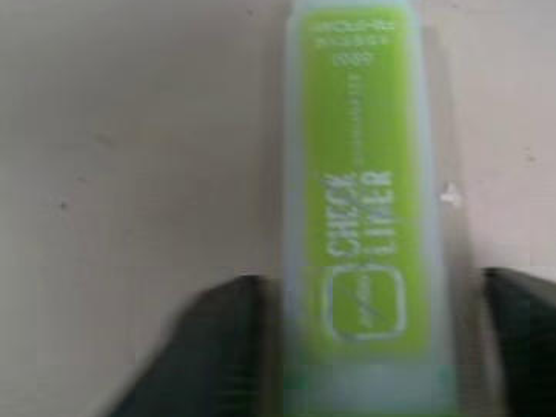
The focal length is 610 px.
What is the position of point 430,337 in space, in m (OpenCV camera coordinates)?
(0.022, 0.019, 0.085)

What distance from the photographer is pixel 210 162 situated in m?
0.121

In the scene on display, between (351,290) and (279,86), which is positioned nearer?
(351,290)

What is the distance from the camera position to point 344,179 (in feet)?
0.318

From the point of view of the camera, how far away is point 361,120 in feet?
0.332

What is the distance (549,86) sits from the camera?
4.71 inches

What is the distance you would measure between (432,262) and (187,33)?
7.8cm

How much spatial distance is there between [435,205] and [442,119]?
2.9 centimetres

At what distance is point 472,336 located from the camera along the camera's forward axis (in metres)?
0.104

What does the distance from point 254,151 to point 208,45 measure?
1.14 inches

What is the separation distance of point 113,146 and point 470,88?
7.3 centimetres

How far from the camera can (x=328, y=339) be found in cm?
8.7

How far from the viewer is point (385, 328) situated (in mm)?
85

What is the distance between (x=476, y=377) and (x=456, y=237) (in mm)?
25

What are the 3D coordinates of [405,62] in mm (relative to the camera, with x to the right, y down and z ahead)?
(23, -26, 107)

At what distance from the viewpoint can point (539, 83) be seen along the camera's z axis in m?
0.120

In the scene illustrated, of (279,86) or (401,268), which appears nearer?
(401,268)

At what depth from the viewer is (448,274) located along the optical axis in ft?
0.350

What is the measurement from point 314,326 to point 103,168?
5.7 centimetres

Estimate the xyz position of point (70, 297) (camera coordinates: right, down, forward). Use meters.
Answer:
(-0.037, 0.016, 0.109)
